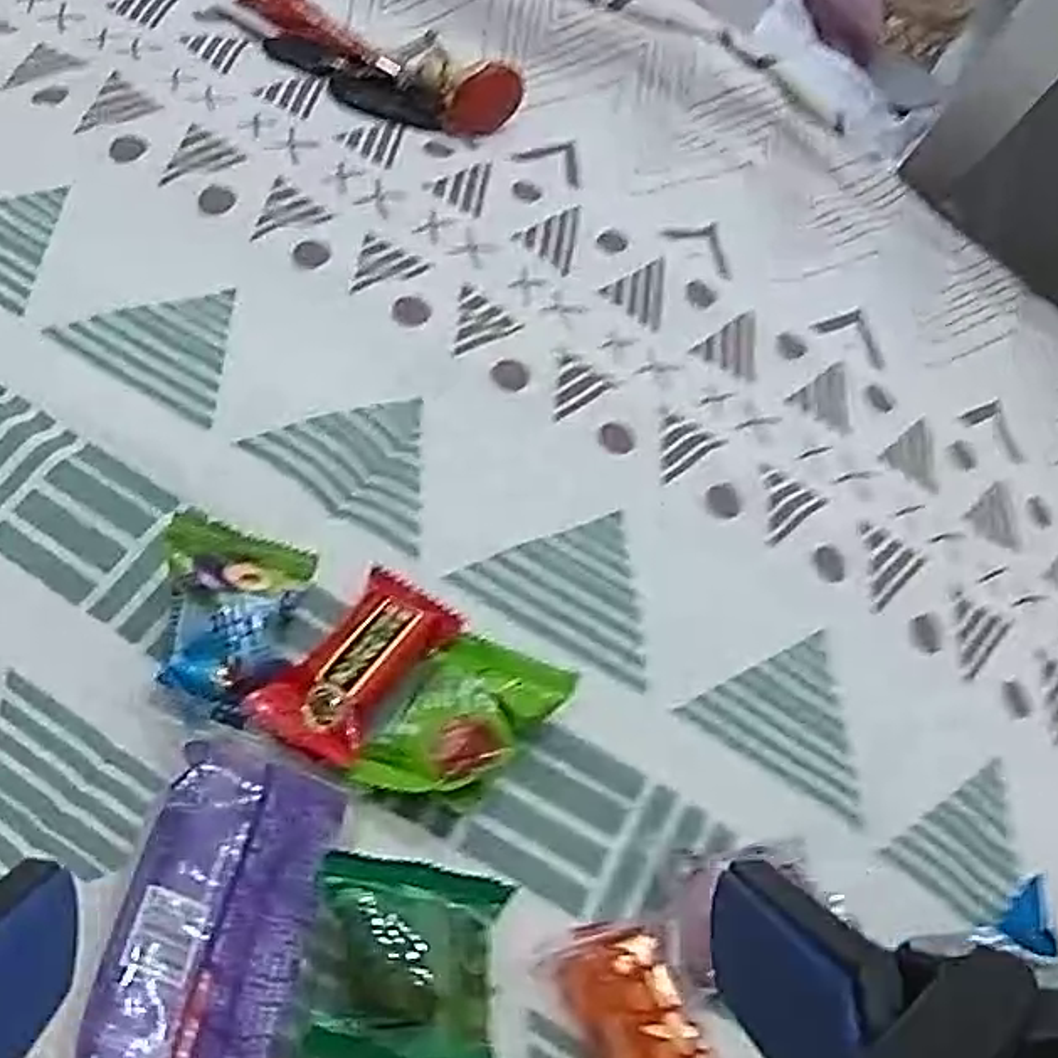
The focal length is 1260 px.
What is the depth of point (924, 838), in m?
0.387
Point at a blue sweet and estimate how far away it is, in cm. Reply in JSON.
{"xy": [222, 646], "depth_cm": 33.9}
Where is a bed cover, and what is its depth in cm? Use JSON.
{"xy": [12, 335], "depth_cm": 41.6}
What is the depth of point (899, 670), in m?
0.429
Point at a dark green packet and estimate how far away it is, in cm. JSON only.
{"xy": [407, 983], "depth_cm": 28.0}
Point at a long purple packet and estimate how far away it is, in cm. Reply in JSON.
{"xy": [206, 957], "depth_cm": 27.0}
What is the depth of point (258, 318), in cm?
45.4
